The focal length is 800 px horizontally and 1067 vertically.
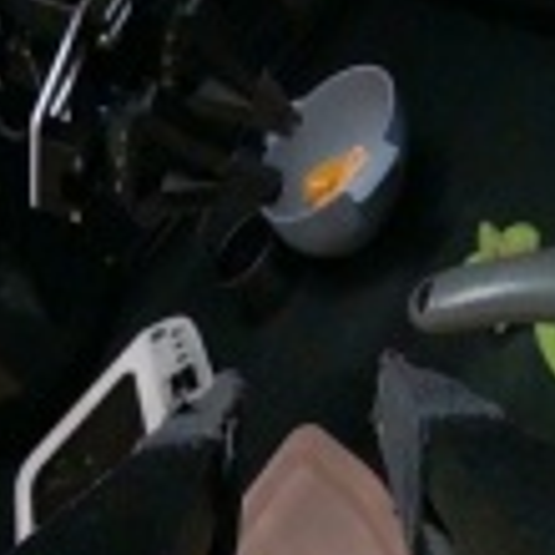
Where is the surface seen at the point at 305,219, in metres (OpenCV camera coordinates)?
(0.021, -0.032, 0.588)

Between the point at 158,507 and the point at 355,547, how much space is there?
376 mm

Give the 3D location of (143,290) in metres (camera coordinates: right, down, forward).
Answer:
(-0.136, 0.010, 0.811)

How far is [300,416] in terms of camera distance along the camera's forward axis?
0.554 meters

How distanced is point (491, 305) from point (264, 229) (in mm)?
387

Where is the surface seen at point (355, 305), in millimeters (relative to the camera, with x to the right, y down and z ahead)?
(57, 15, 582)

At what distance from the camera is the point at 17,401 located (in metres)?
0.774

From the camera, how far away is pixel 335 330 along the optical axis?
58.0 centimetres

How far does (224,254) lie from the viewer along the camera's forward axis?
658 mm

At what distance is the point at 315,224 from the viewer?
1.925ft

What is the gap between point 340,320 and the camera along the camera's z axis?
1.911 ft

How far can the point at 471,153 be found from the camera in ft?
1.948

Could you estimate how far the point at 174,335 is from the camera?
2.165 ft

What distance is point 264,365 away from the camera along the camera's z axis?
61.4 centimetres

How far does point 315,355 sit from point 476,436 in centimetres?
47.2

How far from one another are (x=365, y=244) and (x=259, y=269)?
0.277 ft
